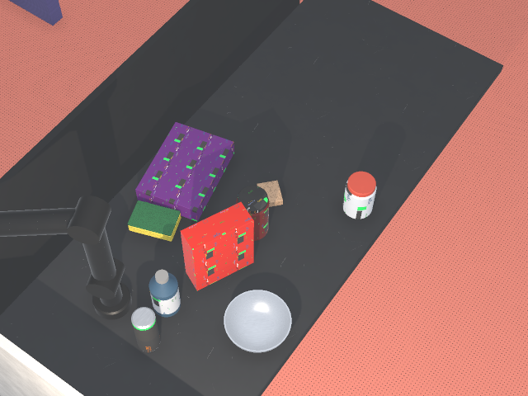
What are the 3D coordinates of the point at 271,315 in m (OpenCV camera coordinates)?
(0.018, 0.277, 2.067)

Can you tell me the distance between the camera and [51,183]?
214.7 cm

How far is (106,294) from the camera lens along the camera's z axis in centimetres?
196.7

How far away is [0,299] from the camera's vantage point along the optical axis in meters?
2.223

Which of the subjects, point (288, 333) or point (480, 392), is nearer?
point (288, 333)

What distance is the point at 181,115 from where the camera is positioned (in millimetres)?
2564

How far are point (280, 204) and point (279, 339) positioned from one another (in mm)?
380

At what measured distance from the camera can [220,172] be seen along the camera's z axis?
226.9cm

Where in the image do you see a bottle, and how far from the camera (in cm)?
(165, 294), 198.3 cm

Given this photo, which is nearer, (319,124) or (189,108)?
(319,124)

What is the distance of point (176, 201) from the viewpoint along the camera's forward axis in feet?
7.180

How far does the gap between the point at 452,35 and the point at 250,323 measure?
5.939ft

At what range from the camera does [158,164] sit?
224.9 cm

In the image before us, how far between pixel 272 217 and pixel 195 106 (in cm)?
54.7

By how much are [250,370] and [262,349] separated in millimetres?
56

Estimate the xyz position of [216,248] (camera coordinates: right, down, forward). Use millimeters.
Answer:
(-108, 115, 1997)

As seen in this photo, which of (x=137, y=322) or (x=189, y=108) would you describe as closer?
(x=137, y=322)

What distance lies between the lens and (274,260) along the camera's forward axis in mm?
2158
